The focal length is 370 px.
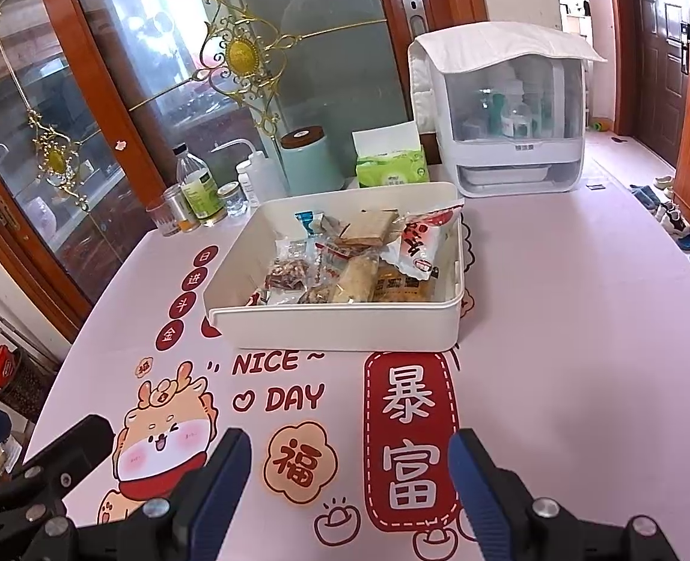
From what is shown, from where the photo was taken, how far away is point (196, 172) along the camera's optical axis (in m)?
0.72

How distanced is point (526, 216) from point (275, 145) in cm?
52.5

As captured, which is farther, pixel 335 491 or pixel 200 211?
pixel 200 211

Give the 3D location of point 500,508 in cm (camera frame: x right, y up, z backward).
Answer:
(3.7, -5.2, -6.8)

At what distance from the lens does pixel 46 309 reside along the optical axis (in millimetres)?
1102

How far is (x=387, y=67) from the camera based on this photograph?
0.64 metres

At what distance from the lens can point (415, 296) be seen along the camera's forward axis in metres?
0.40

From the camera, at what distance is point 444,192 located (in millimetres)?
498

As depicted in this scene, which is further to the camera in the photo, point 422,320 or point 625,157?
point 625,157

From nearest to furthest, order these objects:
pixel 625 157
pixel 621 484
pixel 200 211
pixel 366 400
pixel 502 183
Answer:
pixel 621 484, pixel 366 400, pixel 502 183, pixel 200 211, pixel 625 157

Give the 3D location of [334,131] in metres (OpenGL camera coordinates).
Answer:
(-0.023, 0.321, -0.742)

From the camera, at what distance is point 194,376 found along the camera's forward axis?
455mm

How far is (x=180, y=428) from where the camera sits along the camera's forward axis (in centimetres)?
39.5

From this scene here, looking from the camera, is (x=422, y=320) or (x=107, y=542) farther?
(x=422, y=320)

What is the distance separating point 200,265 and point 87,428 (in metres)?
0.59

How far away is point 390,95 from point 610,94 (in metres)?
2.76

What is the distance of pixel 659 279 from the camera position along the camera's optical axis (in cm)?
38.0

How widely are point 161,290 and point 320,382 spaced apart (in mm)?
416

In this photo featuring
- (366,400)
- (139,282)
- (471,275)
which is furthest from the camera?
(139,282)

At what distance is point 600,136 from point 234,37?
2811mm

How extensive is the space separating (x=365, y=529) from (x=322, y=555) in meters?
0.05

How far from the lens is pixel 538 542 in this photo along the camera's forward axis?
59mm

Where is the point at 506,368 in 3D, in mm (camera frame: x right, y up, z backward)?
(172, -89, -354)
